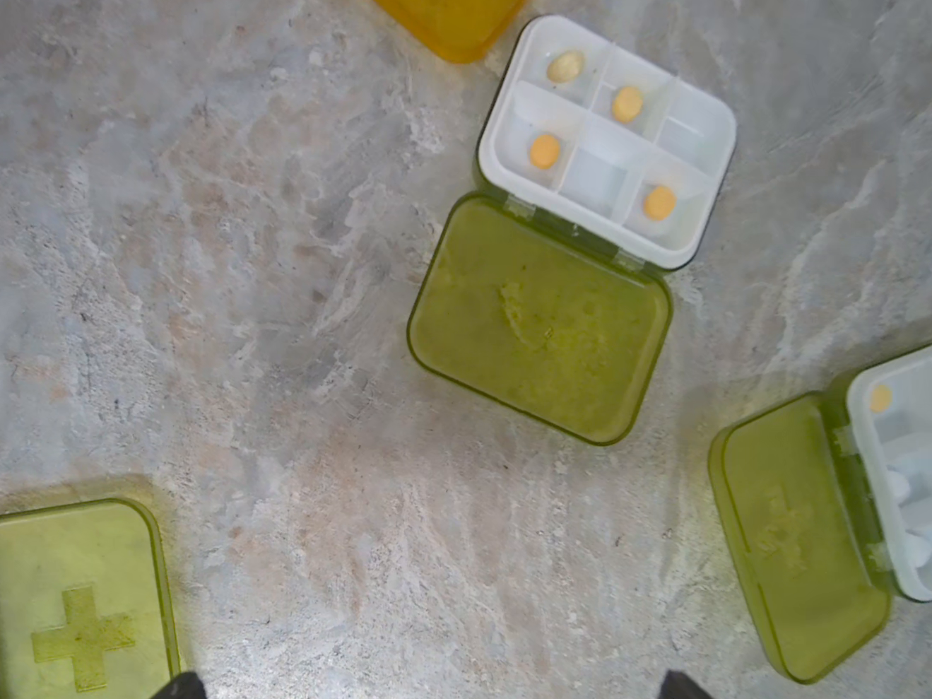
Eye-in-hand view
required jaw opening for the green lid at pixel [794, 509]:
6.5 centimetres
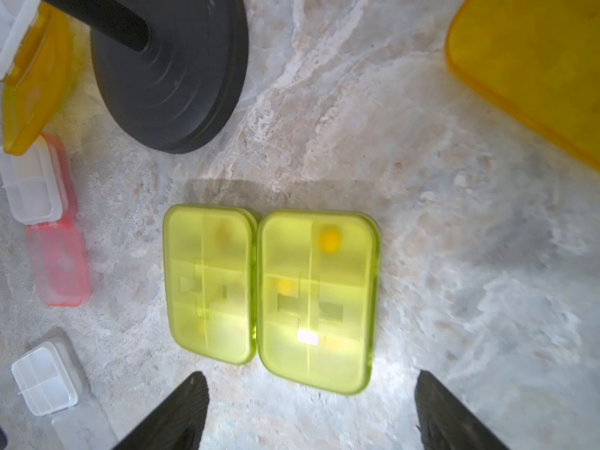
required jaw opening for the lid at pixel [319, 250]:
6.8 centimetres
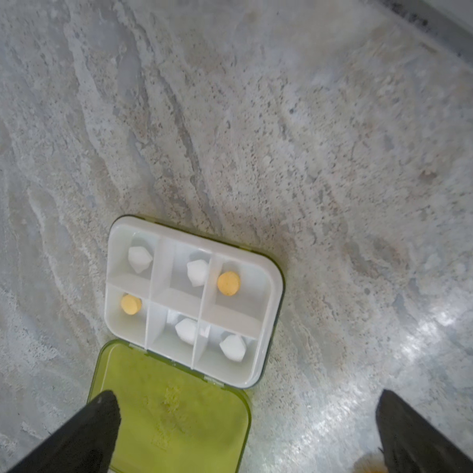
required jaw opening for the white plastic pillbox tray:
6.9 centimetres
